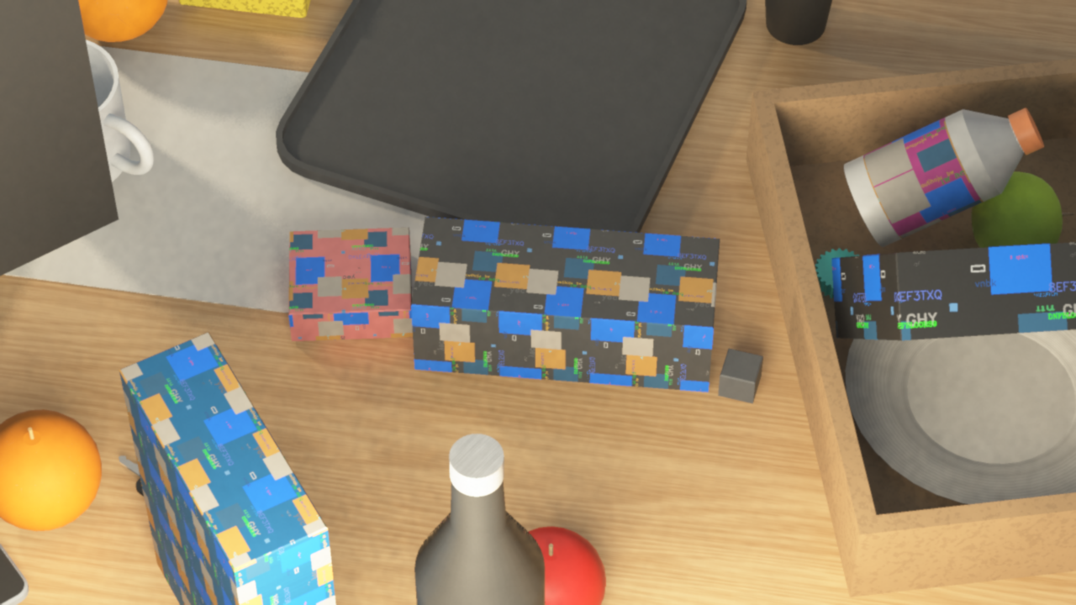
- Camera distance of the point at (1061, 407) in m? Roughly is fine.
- about 1.9 m
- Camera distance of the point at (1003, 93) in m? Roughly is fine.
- about 2.0 m
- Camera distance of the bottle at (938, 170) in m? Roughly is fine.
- about 1.9 m
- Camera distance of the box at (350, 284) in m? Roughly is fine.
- about 2.0 m
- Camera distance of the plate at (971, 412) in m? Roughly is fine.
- about 1.9 m
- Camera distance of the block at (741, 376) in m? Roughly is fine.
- about 1.9 m
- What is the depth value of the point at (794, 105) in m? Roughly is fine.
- about 2.0 m
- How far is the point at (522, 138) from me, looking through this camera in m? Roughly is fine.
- about 2.1 m
